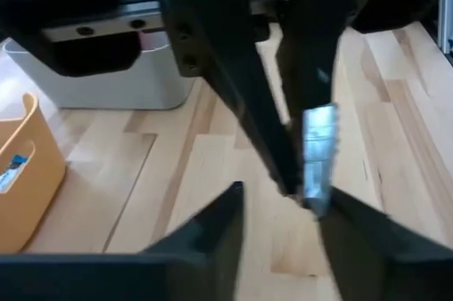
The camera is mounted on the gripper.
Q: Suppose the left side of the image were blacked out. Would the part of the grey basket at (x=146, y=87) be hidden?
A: Yes
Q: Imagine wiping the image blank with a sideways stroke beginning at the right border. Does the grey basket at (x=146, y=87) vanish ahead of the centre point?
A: No
